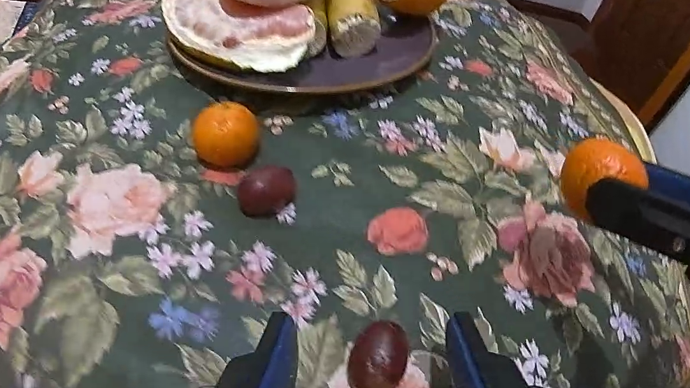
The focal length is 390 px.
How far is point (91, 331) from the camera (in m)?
0.113
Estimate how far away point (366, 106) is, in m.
0.226
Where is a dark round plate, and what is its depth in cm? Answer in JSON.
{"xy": [405, 46], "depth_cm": 26.6}
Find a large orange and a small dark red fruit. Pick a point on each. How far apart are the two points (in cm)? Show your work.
Large orange: pixel (596, 158), depth ~ 12.7 cm
Small dark red fruit: pixel (377, 362), depth ~ 12.1 cm
Gap across the image ~ 10.6 cm
Depth gap = 12.7 - 12.1 = 0.6 cm
Distance = sqrt(gap across the image**2 + depth gap**2) = sqrt(10.6**2 + 0.6**2) = 10.6 cm
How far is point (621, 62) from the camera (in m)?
1.759
